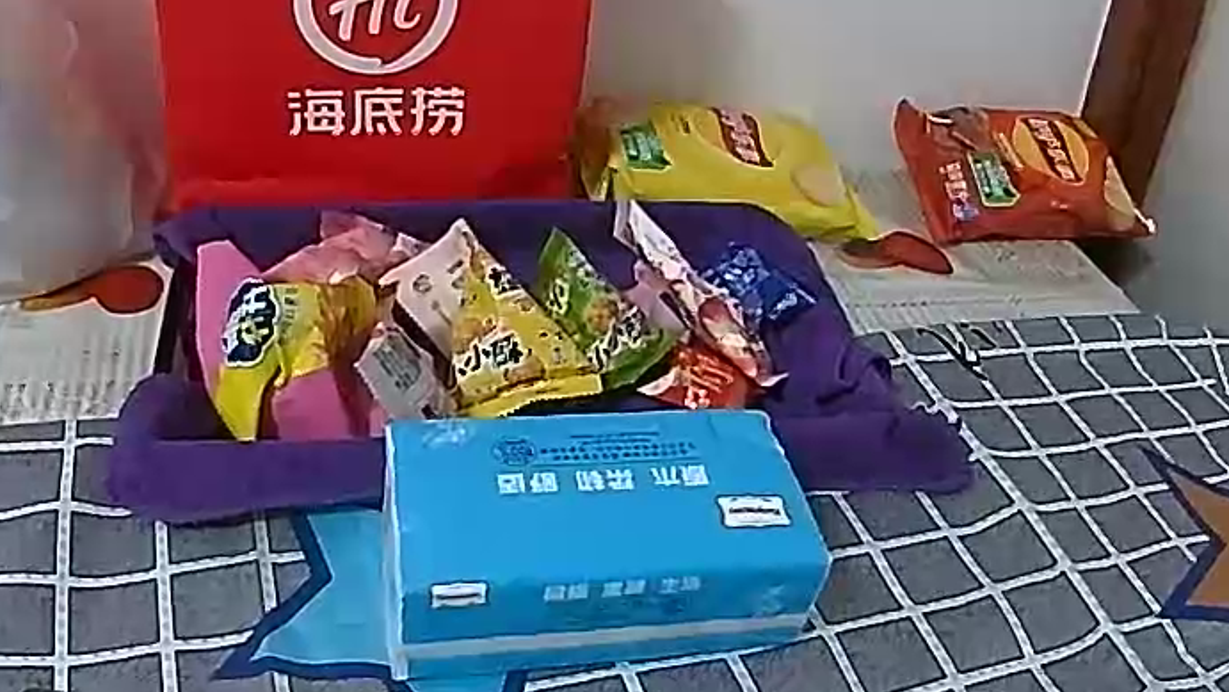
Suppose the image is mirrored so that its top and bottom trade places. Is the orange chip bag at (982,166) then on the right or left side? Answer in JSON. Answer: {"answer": "right"}
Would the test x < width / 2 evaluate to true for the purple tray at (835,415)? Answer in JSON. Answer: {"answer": "no"}
